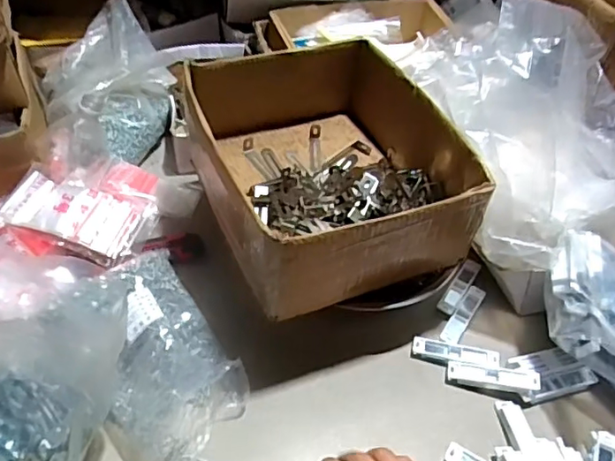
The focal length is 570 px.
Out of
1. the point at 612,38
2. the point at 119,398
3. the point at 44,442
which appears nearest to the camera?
the point at 44,442

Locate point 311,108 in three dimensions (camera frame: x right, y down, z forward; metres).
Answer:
(0.005, -0.168, 0.776)

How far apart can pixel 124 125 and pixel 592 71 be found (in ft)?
2.003

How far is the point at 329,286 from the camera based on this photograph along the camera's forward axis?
55.7cm

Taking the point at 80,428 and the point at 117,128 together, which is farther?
the point at 117,128

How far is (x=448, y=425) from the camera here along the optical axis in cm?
58.5

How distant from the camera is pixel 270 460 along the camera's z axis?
1.784 feet

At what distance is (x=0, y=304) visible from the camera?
2.040ft

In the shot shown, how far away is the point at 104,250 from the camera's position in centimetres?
67.0

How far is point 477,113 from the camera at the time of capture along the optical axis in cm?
66.2

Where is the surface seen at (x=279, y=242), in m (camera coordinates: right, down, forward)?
(-0.024, 0.010, 0.492)

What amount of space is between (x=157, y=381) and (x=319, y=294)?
7.37 inches

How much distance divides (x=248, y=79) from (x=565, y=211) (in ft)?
1.302

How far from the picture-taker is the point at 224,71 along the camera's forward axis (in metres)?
0.678

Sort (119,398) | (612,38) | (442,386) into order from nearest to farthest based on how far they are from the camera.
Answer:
1. (119,398)
2. (442,386)
3. (612,38)

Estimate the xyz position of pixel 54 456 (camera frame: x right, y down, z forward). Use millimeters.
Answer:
(-212, 189, 475)

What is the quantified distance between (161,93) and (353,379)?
497 mm

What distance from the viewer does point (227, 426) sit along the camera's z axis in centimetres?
56.2

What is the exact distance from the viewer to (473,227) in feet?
1.949

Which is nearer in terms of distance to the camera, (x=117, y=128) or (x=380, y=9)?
(x=117, y=128)

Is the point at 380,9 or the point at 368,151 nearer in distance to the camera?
the point at 368,151

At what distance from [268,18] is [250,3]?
0.035m

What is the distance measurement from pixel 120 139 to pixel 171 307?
1.007ft
